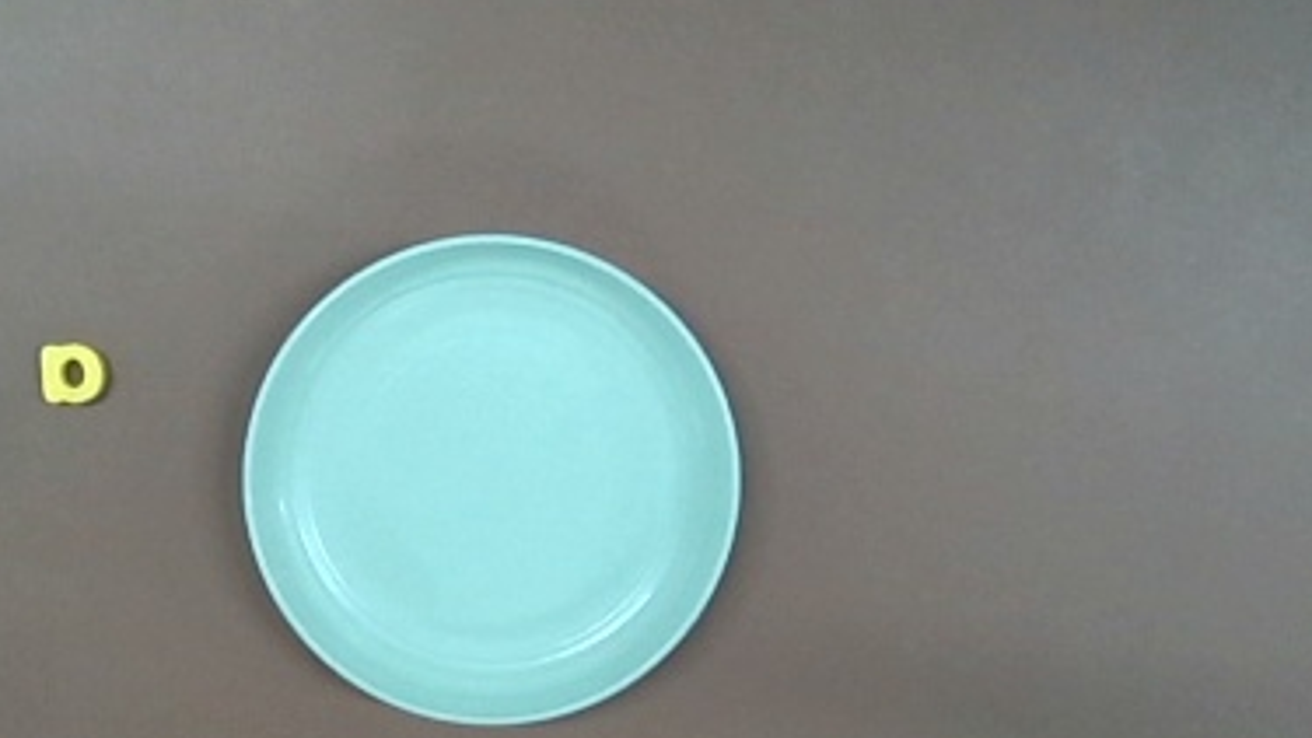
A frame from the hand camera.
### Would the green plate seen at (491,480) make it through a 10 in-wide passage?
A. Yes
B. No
A

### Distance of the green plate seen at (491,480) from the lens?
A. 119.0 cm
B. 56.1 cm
B

